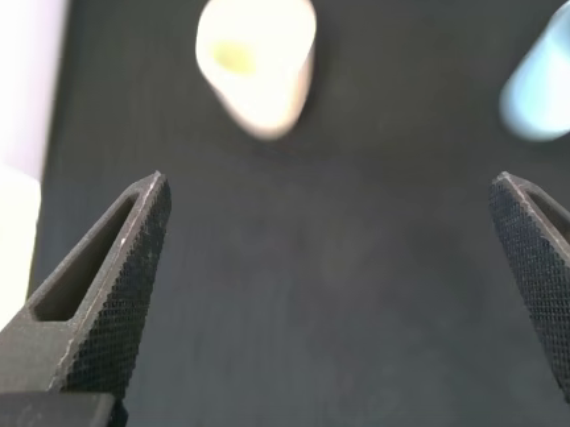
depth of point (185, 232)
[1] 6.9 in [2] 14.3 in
[2] 14.3 in
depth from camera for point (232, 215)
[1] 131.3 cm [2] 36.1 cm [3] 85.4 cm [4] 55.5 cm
[2] 36.1 cm
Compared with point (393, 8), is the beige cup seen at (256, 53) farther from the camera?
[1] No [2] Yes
[1] No
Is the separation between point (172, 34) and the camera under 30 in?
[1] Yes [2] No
[1] Yes
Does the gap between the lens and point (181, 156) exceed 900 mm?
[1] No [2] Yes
[1] No
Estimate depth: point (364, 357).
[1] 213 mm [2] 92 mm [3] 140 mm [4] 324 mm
[4] 324 mm
